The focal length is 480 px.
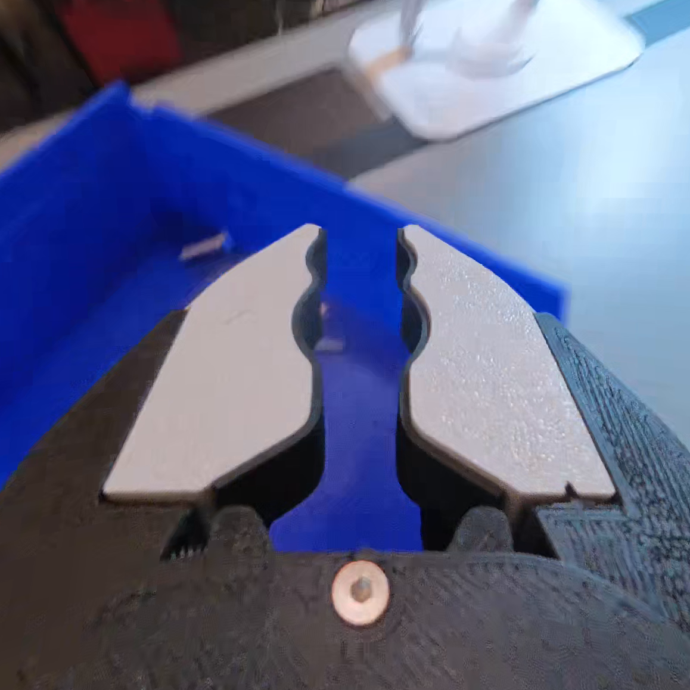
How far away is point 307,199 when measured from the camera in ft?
0.821

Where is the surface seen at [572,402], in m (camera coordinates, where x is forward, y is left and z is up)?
(0.077, -0.036, -0.008)

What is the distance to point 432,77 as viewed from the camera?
38.3 centimetres

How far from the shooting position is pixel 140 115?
10.94 inches

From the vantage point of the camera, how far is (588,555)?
0.061 metres

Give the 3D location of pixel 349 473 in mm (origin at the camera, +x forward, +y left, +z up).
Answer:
(280, -4, -67)

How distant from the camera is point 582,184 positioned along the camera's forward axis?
332mm

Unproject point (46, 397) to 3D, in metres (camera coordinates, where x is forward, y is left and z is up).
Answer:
(0.314, 0.183, -0.028)

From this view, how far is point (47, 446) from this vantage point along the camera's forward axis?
0.242 ft

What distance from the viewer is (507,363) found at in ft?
0.275

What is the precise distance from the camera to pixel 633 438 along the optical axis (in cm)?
7.2

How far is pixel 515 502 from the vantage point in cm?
6.6
